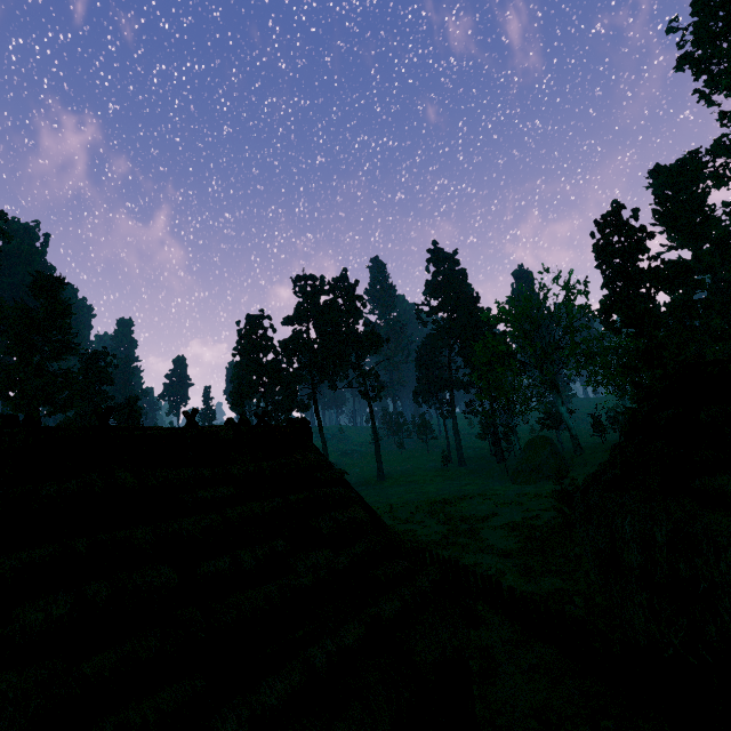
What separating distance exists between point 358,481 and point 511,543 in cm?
4422

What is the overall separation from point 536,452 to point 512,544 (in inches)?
1030

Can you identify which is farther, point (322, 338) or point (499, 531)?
point (322, 338)

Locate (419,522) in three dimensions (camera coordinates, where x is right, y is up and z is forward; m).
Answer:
(4.27, -12.35, 28.75)

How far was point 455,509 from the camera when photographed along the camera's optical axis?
31.9 metres

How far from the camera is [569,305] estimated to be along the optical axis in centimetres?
4119

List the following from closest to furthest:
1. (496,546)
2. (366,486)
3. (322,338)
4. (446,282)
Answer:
1. (496,546)
2. (366,486)
3. (322,338)
4. (446,282)

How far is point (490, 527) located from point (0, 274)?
354 ft

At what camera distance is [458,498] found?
117ft

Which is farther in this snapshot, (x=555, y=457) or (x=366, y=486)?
(x=366, y=486)

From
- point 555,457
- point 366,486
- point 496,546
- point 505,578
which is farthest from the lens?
point 366,486

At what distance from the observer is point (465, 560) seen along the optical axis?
17.5 metres

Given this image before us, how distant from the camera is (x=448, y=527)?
85.7 feet

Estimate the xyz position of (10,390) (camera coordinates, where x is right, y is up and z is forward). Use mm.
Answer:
(-41511, -2874, 42781)

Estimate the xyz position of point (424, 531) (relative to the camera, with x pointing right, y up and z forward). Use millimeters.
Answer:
(4109, -11609, 25531)

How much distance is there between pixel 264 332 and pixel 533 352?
1622 inches

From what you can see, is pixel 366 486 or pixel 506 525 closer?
pixel 506 525

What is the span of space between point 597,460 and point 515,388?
1745 cm

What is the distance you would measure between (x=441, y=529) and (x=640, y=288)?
30.6 m

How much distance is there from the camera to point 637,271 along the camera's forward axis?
3497cm

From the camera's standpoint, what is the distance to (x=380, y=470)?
194ft

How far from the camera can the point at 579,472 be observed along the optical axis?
38.3 meters

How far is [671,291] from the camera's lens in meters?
32.8
